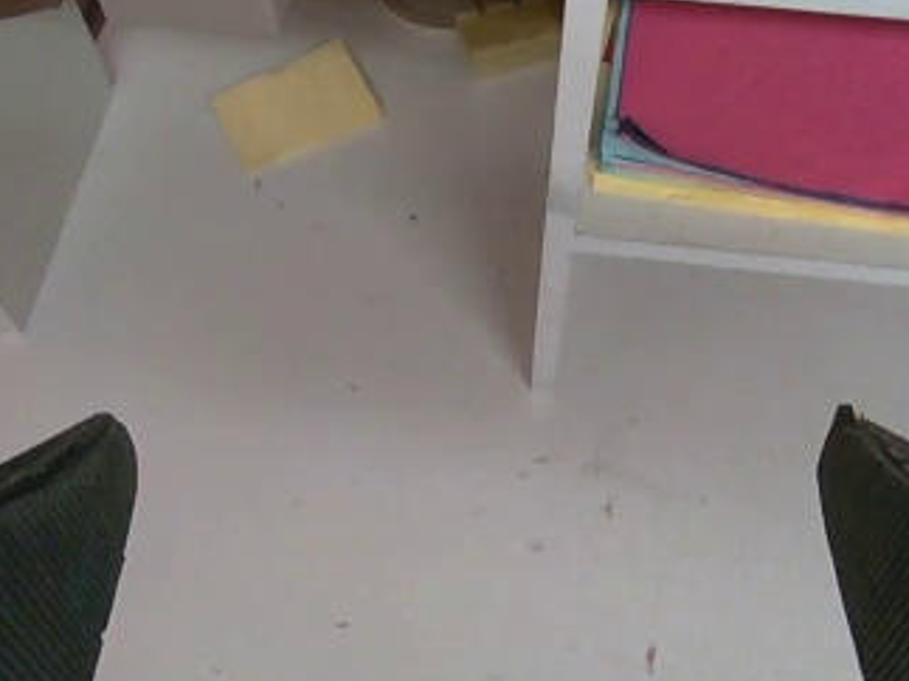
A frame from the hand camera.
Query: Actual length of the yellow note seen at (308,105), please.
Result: 0.075 meters.
